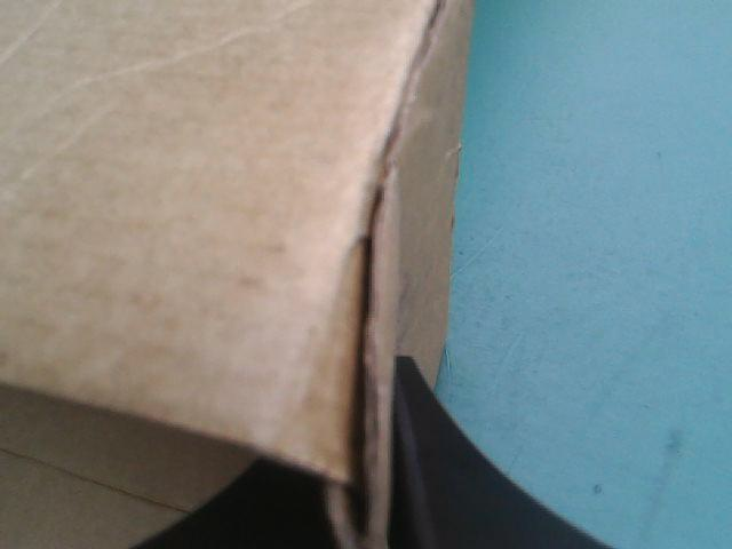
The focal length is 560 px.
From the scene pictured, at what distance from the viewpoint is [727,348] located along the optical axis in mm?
247

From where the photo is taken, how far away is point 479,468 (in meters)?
0.078

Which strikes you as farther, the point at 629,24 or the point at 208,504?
the point at 629,24

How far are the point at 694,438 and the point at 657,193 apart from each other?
0.386ft

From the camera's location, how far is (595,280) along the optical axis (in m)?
0.266

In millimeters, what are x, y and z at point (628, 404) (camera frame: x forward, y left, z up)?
(240, -111, -66)

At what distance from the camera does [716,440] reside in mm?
230

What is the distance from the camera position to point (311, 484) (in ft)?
0.239

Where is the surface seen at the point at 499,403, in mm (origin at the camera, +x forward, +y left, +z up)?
(245, -58, -67)

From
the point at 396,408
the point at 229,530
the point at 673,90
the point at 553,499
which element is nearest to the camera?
the point at 229,530

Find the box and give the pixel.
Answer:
(172,206)

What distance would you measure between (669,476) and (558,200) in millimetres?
132

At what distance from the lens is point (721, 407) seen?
23.6 centimetres

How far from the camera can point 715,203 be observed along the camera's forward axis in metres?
0.279

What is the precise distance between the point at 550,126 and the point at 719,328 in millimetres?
130

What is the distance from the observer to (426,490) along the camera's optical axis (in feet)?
0.236

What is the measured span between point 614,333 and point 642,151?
4.07 inches

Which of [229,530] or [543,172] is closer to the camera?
[229,530]
